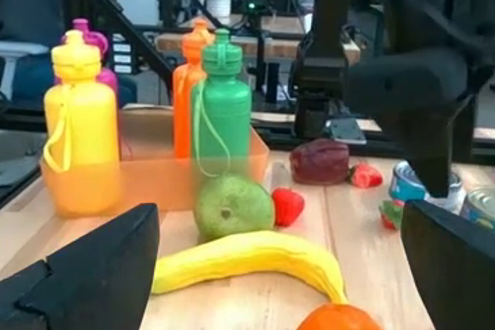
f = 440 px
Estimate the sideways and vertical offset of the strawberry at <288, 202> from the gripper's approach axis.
1.2 inches to the right, 6.7 inches down
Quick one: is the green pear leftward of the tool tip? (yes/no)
Yes
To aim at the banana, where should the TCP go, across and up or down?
0.1 inches to the left, 6.7 inches down
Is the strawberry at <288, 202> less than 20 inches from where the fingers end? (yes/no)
Yes
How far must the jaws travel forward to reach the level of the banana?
9.6 inches
